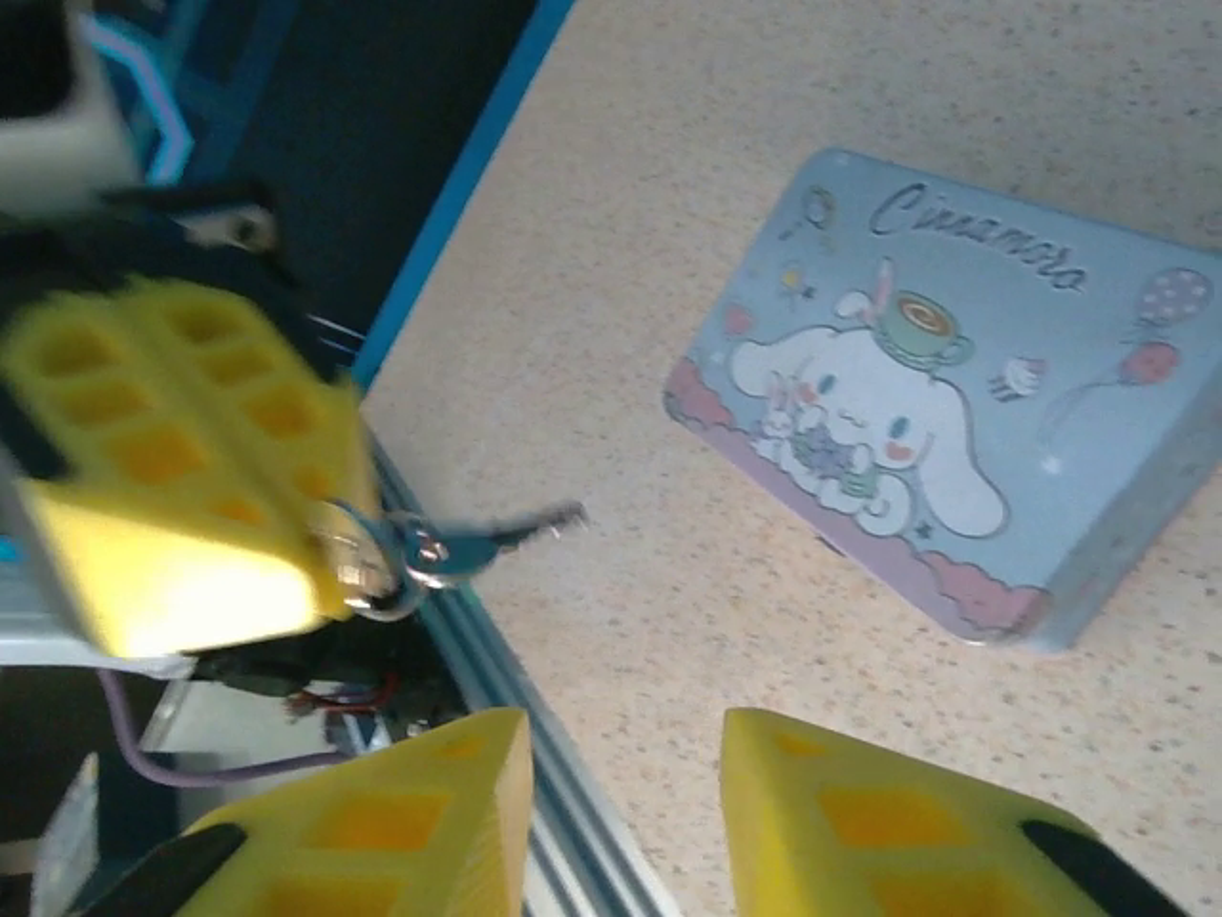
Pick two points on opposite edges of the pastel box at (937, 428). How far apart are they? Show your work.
Physical size ≈ 12.7 cm
Endpoints: (855, 558), (1071, 216)
Size in pixels = √((1071 − 855)² + (558 − 216)²) = 404 px
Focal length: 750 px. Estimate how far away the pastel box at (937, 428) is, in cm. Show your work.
Distance from the camera = focal length × physical size / size in pixels = 750 × 12.7 / 404 = 23.6 cm
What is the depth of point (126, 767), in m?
0.77
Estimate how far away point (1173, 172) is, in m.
0.28
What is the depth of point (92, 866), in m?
0.69
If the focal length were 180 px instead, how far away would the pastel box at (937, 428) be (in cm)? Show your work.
Distance from the camera = focal length × physical size / size in pixels = 180 × 12.7 / 404 = 5.7 cm
